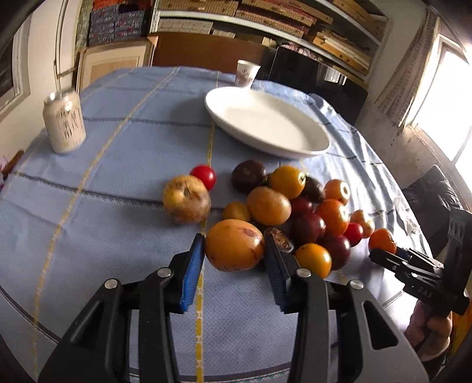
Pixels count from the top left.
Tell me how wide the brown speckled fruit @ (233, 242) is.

Approximately 3.6cm.

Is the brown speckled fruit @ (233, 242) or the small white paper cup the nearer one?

The brown speckled fruit, it seems.

